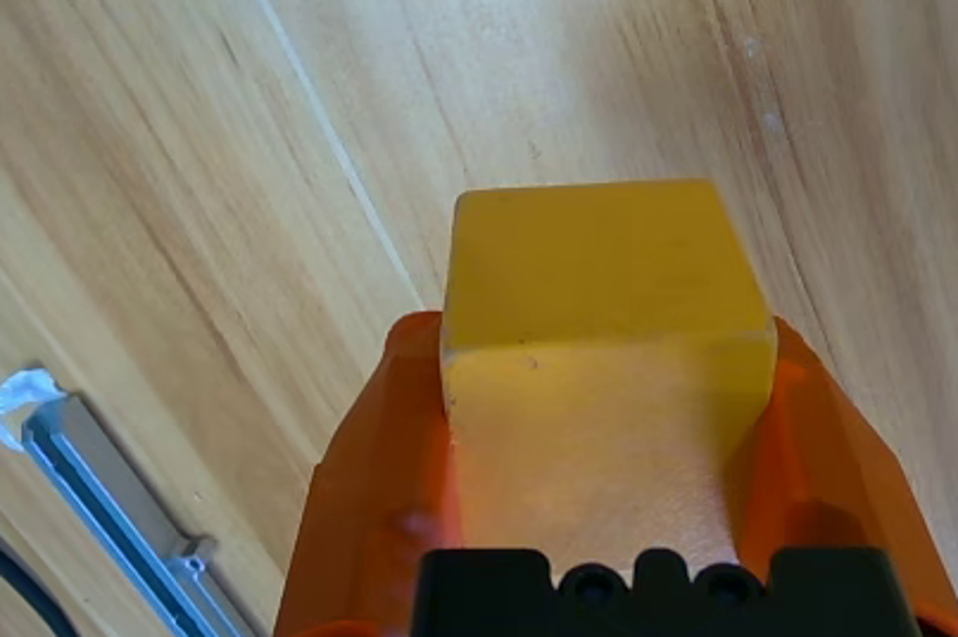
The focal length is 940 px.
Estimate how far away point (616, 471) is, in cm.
12.5
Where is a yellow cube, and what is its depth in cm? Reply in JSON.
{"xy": [607, 338], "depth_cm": 11.5}
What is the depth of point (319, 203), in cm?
23.9
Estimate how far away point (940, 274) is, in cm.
22.8
